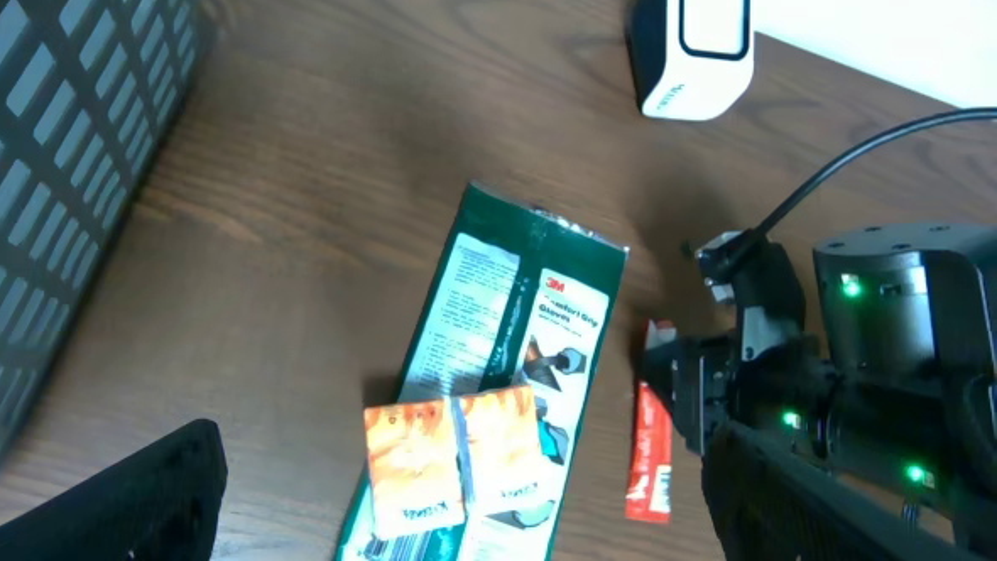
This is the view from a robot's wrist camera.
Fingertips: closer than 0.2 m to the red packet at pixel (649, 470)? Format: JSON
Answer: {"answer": false}
